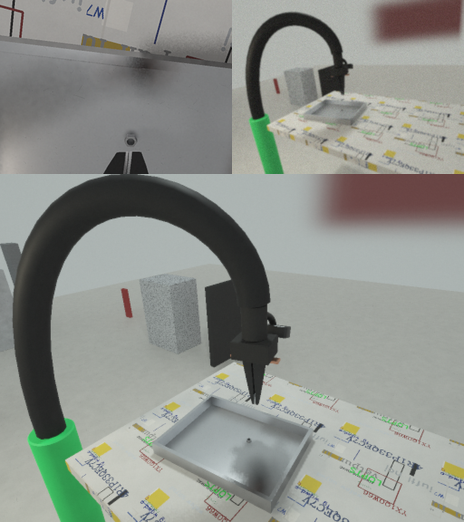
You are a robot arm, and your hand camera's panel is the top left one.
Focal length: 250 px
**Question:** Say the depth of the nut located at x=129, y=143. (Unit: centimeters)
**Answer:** Approx. 21.1 cm.

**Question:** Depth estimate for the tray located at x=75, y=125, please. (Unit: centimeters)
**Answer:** Approx. 21.4 cm.

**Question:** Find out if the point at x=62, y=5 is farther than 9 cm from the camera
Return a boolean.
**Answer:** True

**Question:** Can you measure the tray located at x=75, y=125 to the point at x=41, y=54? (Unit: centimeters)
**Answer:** Approx. 6.8 cm.

